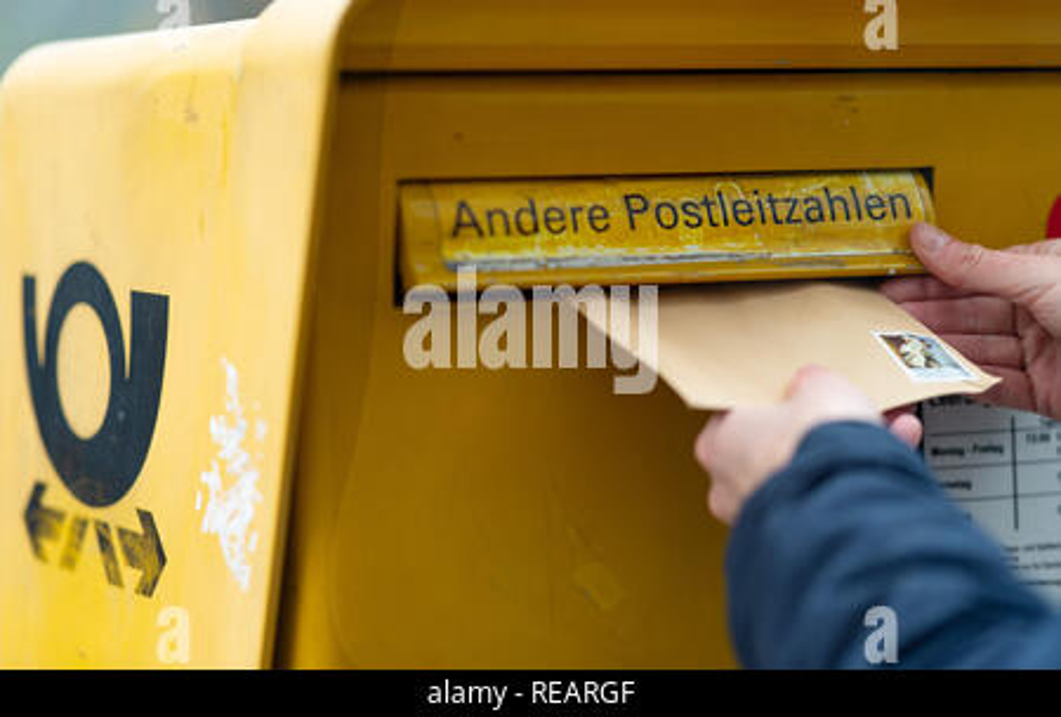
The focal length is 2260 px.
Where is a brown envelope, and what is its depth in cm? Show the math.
Pixel: (791, 338)
Opposite edges: (592, 324), (993, 380)
Span in pixels = sqrt((993 - 592)^2 + (380 - 324)^2) = 405 px
Actual span ≈ 19.1 cm
Depth = focal length * actual span / span in pixels = 2260 * 19.1 / 405 = 106.6 cm
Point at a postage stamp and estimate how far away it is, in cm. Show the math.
Pixel: (923, 357)
Opposite edges: (873, 333), (970, 378)
Span in pixels = sqrt((970 - 873)^2 + (378 - 333)^2) = 107 px
Actual span ≈ 5.0 cm
Depth = focal length * actual span / span in pixels = 2260 * 5.0 / 107 = 105.6 cm
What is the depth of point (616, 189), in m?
1.08
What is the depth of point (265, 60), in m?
1.06
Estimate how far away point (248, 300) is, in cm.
106.2
